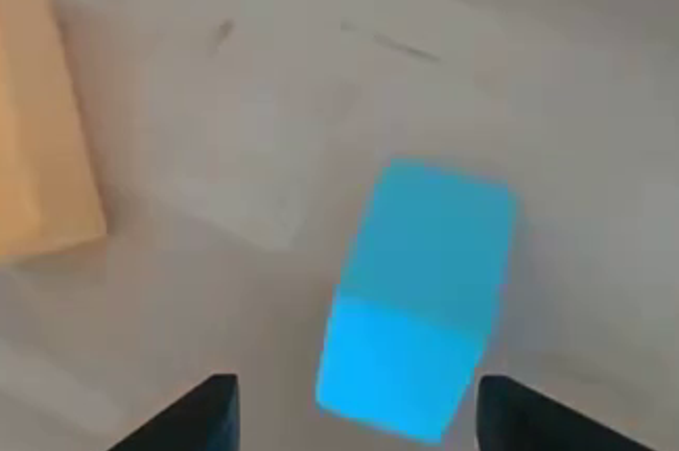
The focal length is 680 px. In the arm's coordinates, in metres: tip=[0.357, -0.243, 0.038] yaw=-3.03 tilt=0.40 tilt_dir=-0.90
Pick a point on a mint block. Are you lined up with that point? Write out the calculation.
Mint block: pixel (412, 324)
Spot straight below the gripper: (379, 392)
Error right in the picture ≈ 0.005 m
Error up in the picture ≈ 0.012 m
Picture right, in the arm's axes = (cos(yaw), sin(yaw)) = (cos(-3.03), sin(-3.03)) = (-0.994, -0.111)
Picture up, in the arm's axes = (-sin(yaw), cos(yaw)) = (0.111, -0.994)
Move = error right × picture right + error up × picture up = 0.005 × (-0.994, -0.111) + 0.012 × (0.111, -0.994) = (-0.004, -0.012) m
Target = tip + move = (0.357, -0.243) + (-0.004, -0.012) = (0.353, -0.255) m
Distance to move = √((-0.004)² + (-0.012)²) = 0.013 m
Lined up (within 0.02 m)? 0.013 < 0.02, so yes
